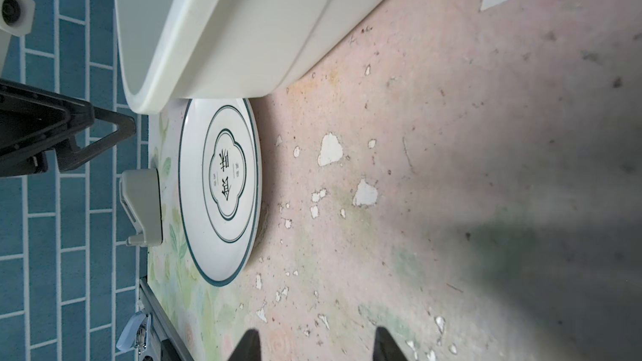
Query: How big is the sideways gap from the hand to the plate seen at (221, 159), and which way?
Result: left 8.4 cm
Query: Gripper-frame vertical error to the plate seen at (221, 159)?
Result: down 2.3 cm
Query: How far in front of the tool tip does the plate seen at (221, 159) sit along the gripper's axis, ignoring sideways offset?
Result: 19.7 cm
